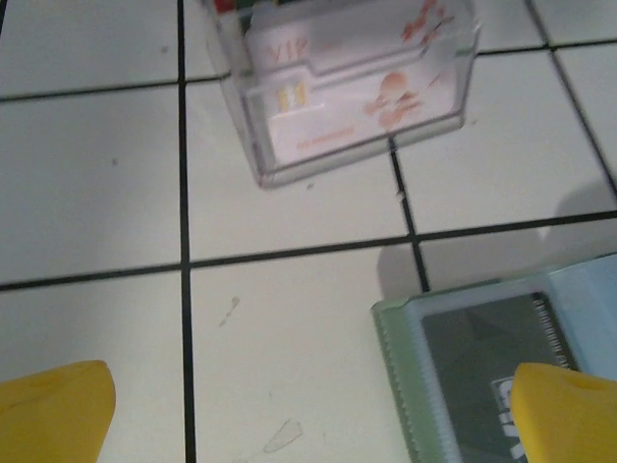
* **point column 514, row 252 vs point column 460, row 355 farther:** Point column 514, row 252.
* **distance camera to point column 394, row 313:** 15.9 cm.
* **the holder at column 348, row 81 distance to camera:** 17.0 cm.
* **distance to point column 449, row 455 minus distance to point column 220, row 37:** -2.4 cm.
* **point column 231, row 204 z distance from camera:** 18.2 cm.
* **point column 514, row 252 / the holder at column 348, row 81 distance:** 10.3 cm.
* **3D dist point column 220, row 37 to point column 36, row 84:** 11.5 cm.
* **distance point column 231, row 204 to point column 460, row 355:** 11.4 cm.
